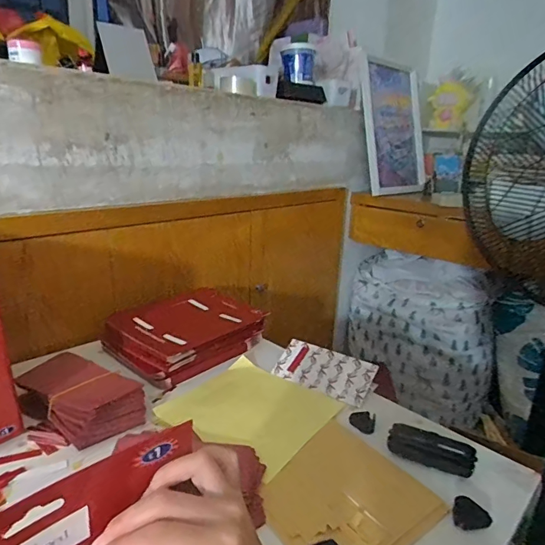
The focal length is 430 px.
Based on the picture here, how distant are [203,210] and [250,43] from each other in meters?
1.031

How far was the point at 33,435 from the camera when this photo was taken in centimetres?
60.0

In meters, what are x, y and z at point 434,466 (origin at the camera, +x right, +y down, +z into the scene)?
(0.213, 0.256, 0.568)

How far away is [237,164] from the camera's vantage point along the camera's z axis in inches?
43.15

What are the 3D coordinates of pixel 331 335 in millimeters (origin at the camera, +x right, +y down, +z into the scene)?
(225, 238, 1634)

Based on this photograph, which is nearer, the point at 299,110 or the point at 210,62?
the point at 299,110

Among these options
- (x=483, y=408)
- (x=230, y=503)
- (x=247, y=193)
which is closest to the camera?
(x=230, y=503)

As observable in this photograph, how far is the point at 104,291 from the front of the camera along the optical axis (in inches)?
35.39

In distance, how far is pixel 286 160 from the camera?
1241mm

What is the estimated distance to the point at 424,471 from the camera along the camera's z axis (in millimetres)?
562

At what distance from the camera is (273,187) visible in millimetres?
1244

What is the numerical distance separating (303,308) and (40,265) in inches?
38.34

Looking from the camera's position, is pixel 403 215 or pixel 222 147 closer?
pixel 222 147

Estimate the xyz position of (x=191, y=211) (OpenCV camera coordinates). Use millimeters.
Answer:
(-188, -142, 1001)

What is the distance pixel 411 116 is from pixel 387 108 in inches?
6.17

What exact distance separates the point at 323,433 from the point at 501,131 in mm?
699

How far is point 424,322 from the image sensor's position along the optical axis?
1.406 m

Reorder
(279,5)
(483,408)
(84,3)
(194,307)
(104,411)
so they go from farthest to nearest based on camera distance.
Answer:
(279,5), (483,408), (84,3), (194,307), (104,411)

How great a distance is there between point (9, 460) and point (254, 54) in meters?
1.648

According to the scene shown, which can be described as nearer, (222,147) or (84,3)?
(222,147)

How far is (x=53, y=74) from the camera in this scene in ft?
2.459

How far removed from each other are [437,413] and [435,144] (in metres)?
0.993

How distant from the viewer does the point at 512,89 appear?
814mm
